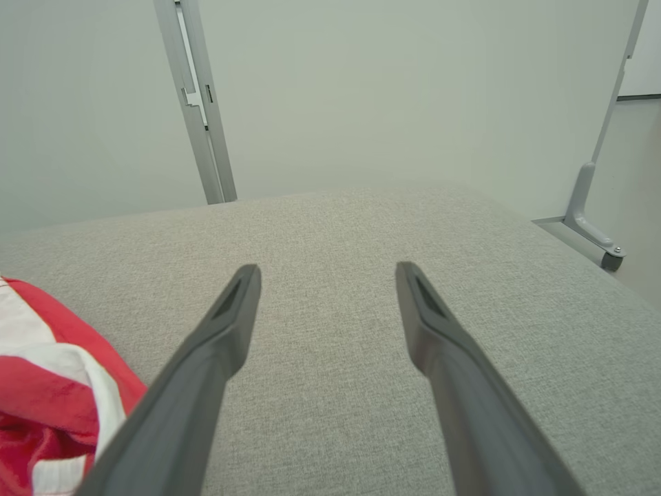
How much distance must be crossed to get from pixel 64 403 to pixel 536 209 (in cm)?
114.3

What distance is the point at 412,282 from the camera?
0.095 m

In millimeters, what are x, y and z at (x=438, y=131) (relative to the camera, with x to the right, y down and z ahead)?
(263, -284, 838)

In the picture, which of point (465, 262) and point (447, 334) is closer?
point (447, 334)

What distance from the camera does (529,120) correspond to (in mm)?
866

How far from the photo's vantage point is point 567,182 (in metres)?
0.984

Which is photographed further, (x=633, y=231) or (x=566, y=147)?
(x=633, y=231)

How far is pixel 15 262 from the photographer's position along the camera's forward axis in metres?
0.365

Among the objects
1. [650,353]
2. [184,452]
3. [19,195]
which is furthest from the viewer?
[19,195]

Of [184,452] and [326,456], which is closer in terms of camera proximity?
[184,452]

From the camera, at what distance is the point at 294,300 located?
291mm

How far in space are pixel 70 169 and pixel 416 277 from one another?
2.885 ft

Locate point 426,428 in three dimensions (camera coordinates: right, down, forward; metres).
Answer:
(0.058, 0.109, 0.206)

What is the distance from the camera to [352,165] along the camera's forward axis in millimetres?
843

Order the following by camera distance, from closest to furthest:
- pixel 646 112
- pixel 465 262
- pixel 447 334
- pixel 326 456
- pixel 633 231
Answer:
pixel 447 334, pixel 326 456, pixel 465 262, pixel 633 231, pixel 646 112

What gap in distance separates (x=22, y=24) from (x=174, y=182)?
0.393 m

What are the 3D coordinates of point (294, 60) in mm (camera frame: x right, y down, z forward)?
(-76, -394, 701)

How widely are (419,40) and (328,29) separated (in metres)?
0.199

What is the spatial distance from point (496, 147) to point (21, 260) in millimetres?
984

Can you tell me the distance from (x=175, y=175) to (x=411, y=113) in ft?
1.868

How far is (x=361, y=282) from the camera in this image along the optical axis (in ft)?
1.023

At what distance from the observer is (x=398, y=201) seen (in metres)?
0.472

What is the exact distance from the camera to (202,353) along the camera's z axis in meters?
0.074
